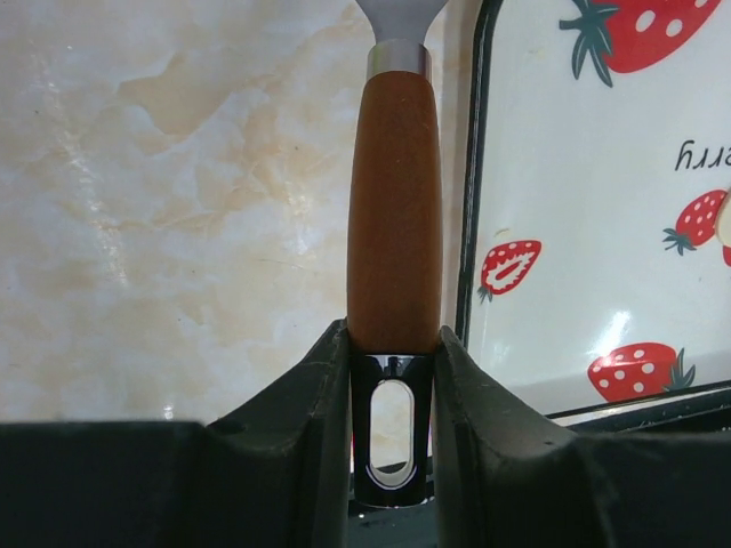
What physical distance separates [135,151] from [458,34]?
0.483ft

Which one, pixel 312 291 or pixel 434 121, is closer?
pixel 434 121

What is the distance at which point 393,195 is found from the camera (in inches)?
4.93

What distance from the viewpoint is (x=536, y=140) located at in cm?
23.6

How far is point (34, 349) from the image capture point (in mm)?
248

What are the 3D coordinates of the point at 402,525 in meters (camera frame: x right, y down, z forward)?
(0.027, 0.184, 0.357)

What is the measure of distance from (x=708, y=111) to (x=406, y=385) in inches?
9.34

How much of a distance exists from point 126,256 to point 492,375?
21.3 centimetres

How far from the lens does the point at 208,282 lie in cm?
24.7

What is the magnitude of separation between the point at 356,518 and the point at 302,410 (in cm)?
30.2

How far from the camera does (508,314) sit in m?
0.282

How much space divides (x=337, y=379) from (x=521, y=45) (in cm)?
18.3

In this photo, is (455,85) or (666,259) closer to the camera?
(455,85)

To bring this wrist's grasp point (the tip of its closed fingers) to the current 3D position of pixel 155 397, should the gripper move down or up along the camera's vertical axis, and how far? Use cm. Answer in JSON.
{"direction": "down", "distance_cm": 4.8}

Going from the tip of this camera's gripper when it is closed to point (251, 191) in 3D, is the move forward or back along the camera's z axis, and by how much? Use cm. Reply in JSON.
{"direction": "forward", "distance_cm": 8.0}

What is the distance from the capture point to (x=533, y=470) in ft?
0.140

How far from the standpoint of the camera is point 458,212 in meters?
0.250

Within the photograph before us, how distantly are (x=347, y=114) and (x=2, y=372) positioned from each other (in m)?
0.212

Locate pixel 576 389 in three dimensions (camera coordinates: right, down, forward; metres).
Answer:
(0.140, 0.077, 0.319)

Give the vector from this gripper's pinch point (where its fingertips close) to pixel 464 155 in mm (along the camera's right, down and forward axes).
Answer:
(40, -76, 87)

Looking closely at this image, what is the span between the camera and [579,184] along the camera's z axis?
251mm

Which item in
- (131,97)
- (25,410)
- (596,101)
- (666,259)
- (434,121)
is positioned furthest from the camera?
(666,259)

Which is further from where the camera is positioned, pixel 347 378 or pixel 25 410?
pixel 25 410

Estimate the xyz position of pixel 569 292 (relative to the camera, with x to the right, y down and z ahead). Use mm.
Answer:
(120, 11, 283)

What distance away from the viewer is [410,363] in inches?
4.66

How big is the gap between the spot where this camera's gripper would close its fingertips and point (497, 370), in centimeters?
17.3

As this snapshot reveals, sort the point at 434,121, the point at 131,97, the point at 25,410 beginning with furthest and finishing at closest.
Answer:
the point at 25,410 → the point at 131,97 → the point at 434,121
